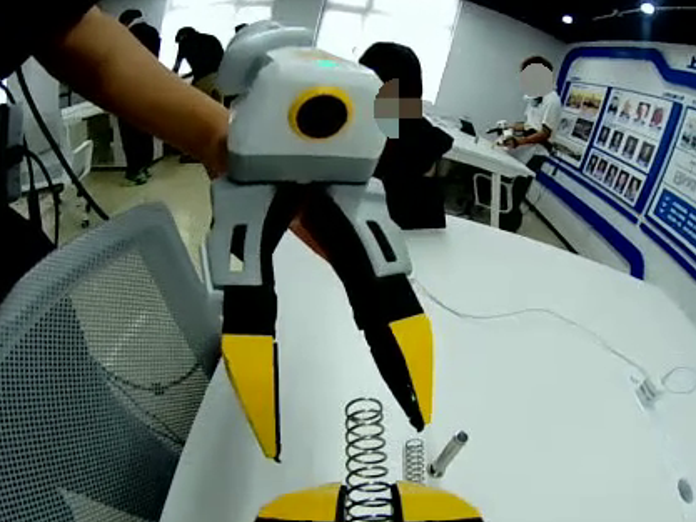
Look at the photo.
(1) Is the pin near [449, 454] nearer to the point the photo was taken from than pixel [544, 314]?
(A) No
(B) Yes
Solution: B
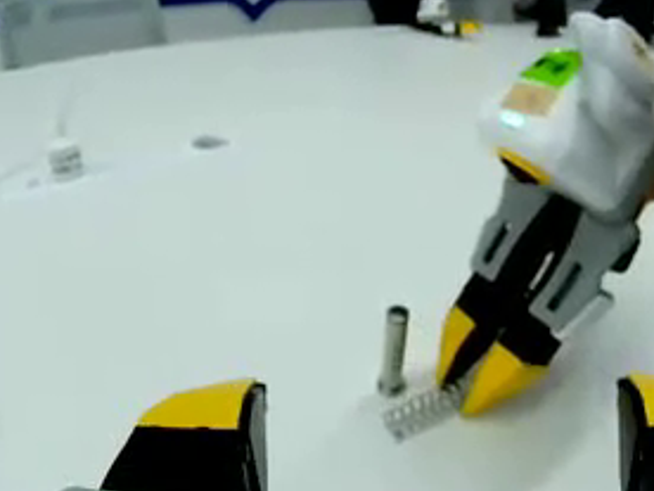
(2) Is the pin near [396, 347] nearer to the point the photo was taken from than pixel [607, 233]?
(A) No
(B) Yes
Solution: A
